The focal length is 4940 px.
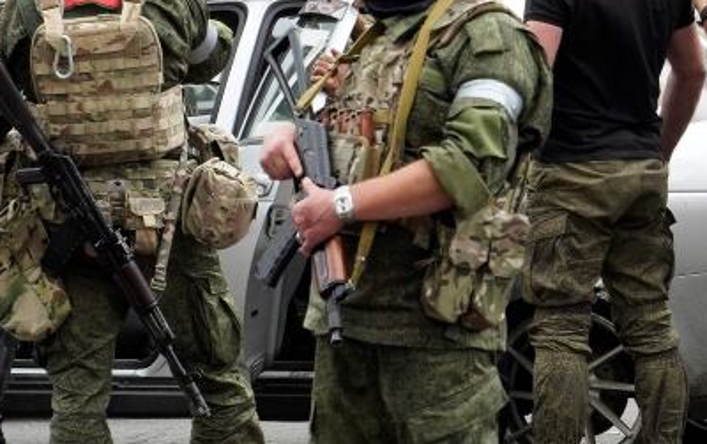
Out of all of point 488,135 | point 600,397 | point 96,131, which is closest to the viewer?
point 488,135

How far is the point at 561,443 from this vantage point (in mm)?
14524

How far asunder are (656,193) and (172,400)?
1800 mm

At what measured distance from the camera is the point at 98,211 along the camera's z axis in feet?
41.4

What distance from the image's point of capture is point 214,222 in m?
12.8

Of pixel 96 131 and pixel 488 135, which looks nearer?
pixel 488 135

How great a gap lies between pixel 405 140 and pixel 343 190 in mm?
256

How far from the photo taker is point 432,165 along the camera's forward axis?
978 centimetres

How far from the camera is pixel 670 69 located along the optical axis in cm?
1505

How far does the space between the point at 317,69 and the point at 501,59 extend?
2.91 ft

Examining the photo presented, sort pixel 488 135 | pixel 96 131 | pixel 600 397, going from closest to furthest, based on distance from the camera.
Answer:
1. pixel 488 135
2. pixel 96 131
3. pixel 600 397

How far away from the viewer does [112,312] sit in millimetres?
12844

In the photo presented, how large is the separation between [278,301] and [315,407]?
4306 mm

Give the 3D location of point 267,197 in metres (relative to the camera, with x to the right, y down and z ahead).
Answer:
(-0.26, -0.08, 15.11)

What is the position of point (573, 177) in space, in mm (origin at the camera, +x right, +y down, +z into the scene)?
(639, -128, 14361)

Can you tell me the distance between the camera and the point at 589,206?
14.3 m

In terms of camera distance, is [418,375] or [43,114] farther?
[43,114]

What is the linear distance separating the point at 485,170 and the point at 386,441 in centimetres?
74

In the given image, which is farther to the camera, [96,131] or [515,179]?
[96,131]

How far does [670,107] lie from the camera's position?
14811mm

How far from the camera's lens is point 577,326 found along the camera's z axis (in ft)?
47.7

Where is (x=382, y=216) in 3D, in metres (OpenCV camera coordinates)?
(0.06, -0.01, 9.89)

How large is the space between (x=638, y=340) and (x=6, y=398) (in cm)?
220
